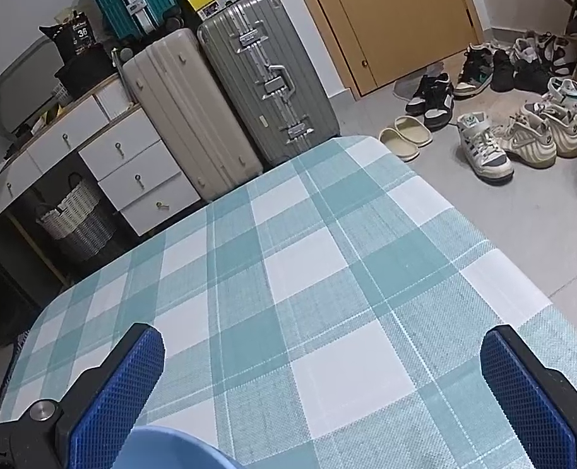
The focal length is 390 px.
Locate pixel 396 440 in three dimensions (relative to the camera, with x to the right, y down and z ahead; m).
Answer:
(0.068, 0.135, 0.220)

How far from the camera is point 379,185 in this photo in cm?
45.6

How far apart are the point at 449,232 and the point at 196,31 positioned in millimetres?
1512

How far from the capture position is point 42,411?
0.217 feet

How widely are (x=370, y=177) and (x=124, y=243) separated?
1.717m

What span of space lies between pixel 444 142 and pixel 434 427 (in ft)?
4.434

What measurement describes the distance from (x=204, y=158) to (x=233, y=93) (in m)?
0.315

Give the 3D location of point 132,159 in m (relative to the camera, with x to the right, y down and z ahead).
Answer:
(-0.704, -0.328, 1.615)

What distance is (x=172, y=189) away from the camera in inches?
67.55

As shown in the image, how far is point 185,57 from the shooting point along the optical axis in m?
1.428

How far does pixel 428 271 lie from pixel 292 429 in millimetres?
173

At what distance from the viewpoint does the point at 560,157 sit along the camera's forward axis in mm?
976

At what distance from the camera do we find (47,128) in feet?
4.822

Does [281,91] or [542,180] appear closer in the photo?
[542,180]

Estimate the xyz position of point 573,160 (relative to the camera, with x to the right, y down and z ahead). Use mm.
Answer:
(872, -221, 939)

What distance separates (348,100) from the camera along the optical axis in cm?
217.8

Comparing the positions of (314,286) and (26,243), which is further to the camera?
(26,243)

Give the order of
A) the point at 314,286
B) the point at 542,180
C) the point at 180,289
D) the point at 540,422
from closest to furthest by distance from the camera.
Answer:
the point at 540,422, the point at 314,286, the point at 180,289, the point at 542,180

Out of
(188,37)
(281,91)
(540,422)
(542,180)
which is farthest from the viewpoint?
(281,91)

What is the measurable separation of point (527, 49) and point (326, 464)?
1.889m

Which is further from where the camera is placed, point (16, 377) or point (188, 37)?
point (188, 37)

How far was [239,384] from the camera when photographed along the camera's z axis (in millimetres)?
320

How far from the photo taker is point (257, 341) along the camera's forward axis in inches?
13.83
